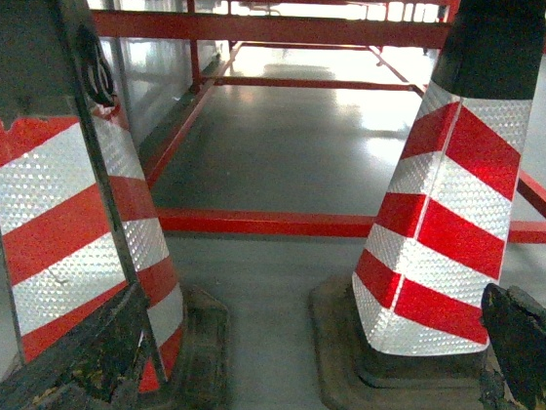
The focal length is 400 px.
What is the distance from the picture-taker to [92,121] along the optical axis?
1.356 feet

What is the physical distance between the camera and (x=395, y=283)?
585mm

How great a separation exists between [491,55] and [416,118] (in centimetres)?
12.9

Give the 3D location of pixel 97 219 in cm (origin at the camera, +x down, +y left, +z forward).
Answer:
(1.6, 19.6, 44.5)

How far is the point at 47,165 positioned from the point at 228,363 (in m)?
0.44

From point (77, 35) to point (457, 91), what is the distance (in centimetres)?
42.8

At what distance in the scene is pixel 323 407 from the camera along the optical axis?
64.7cm

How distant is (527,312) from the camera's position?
8.3cm

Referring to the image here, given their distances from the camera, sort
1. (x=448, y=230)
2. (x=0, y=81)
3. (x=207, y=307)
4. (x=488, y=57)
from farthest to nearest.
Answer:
(x=207, y=307), (x=448, y=230), (x=488, y=57), (x=0, y=81)

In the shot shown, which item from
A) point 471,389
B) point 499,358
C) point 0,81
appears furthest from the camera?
point 471,389

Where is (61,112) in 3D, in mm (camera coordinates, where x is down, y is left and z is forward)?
(-94, 214, 404)

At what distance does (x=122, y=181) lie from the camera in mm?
473

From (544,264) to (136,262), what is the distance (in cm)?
102.1

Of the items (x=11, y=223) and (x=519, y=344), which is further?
(x=11, y=223)

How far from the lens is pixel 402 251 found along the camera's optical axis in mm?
569

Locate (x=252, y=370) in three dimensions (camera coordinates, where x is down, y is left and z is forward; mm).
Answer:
(300, 38, 707)

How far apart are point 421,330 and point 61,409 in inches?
24.57

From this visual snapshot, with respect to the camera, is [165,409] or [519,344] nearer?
[519,344]

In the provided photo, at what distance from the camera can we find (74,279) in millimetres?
465

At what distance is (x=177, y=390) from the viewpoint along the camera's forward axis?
600mm

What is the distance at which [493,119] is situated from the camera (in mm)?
481

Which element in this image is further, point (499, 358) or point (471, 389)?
point (471, 389)
